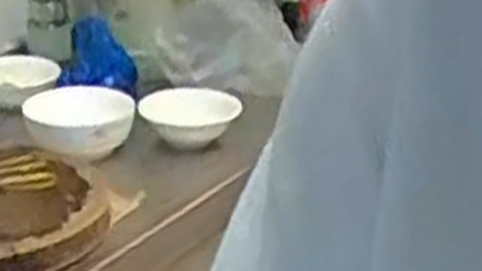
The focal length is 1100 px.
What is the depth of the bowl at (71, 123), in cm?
158.9
